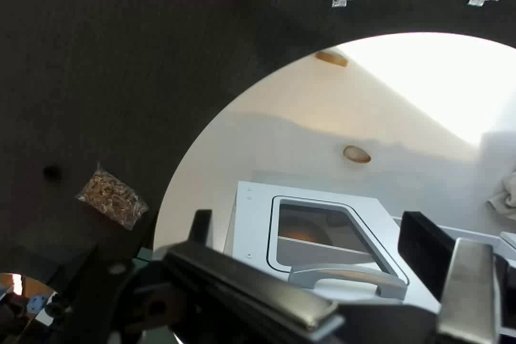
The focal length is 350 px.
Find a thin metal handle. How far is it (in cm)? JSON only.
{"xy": [305, 274], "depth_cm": 36.6}
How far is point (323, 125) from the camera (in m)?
0.643
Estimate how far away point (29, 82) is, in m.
1.321
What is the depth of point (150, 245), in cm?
130.0
